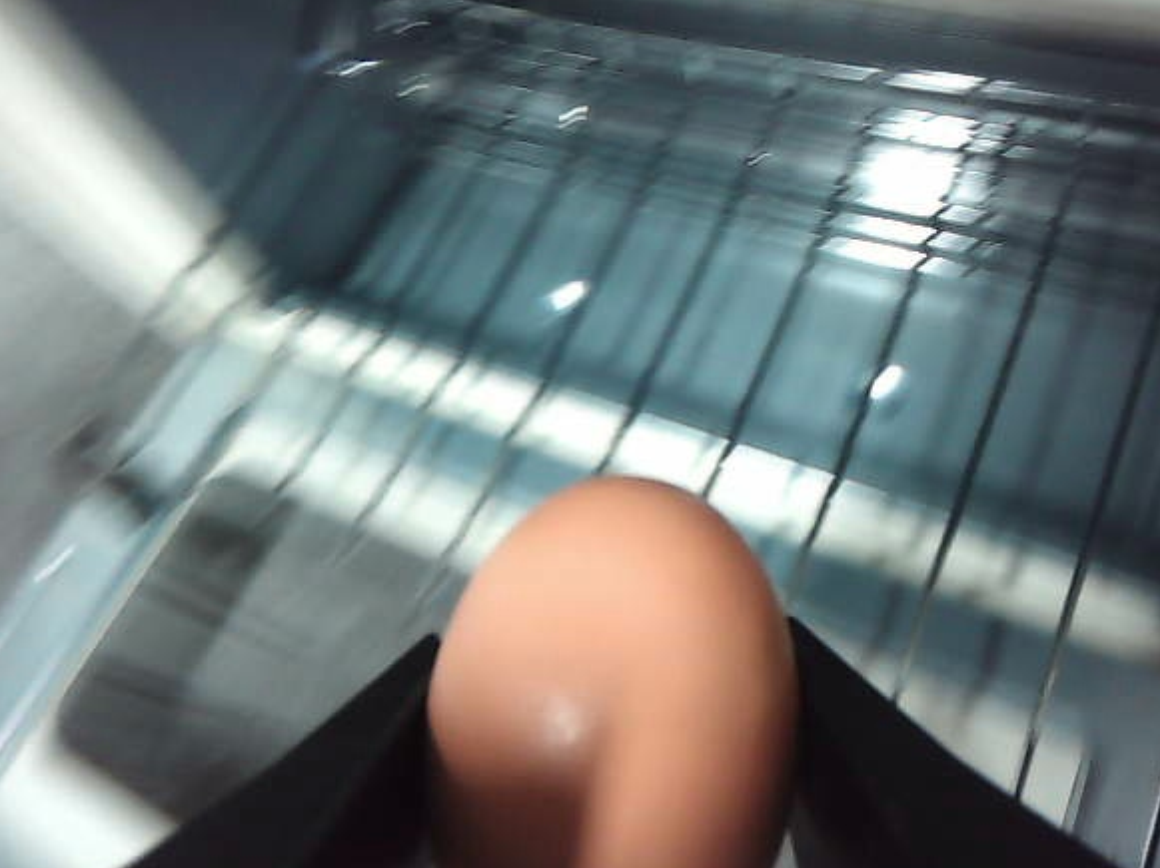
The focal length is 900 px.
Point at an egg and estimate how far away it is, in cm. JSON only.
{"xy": [611, 701], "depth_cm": 8.6}
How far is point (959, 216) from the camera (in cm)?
25.8
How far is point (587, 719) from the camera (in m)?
0.086
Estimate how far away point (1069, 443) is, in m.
0.226
